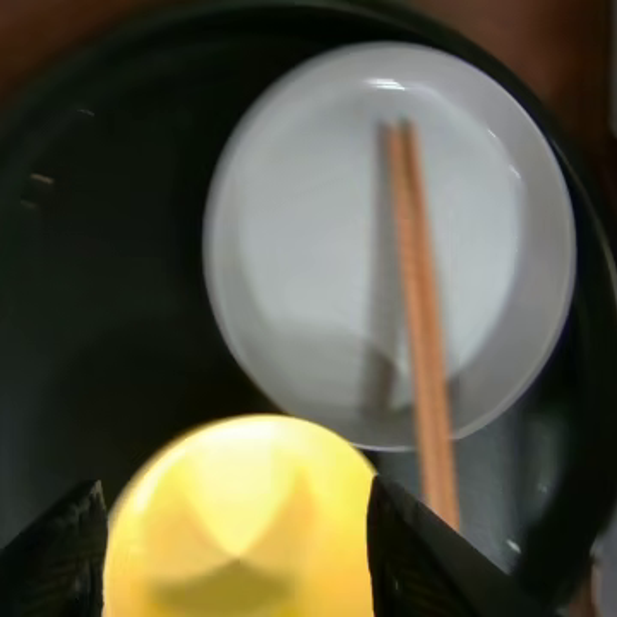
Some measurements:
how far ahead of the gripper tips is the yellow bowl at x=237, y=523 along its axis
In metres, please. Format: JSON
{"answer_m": 0.118}
